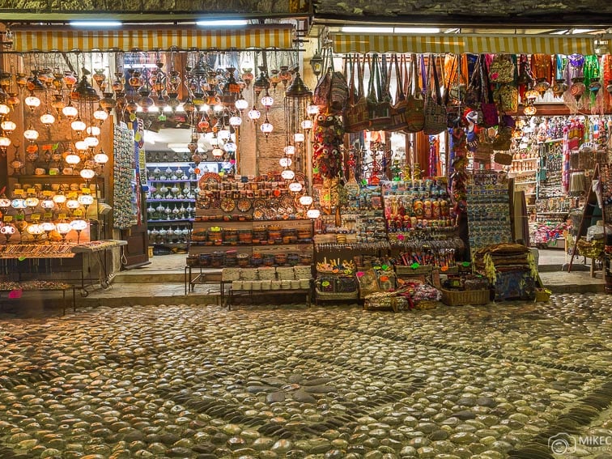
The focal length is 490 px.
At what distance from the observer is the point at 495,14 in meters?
4.96

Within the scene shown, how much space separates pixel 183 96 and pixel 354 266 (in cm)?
536

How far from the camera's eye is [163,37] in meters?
5.43

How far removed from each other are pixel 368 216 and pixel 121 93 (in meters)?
4.87

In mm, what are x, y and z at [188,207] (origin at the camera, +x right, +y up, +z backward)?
(-3701, 686, -15407)

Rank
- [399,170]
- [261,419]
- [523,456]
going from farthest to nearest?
[399,170]
[261,419]
[523,456]

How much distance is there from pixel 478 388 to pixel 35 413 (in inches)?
137

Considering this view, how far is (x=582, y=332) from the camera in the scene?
5.73 meters

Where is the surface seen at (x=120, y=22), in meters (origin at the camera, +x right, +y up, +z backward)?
(-1.92, 2.14, -5.05)

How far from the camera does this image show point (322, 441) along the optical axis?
315 cm

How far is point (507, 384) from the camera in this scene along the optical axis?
4119 mm

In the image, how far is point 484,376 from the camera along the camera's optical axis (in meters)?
4.34

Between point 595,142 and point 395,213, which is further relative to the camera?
point 595,142

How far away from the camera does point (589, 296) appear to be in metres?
7.97

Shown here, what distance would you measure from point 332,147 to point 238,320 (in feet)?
11.0

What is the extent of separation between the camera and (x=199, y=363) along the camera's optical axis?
4.84m

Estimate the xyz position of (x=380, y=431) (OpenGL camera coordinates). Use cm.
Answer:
(50, -134, -327)

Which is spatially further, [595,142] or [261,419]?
[595,142]

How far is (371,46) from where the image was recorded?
5.33 meters

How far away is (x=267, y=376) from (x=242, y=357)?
25.1 inches

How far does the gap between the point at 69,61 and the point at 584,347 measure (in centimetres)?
916

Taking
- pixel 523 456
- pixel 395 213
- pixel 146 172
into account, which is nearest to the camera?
pixel 523 456

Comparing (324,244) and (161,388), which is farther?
(324,244)
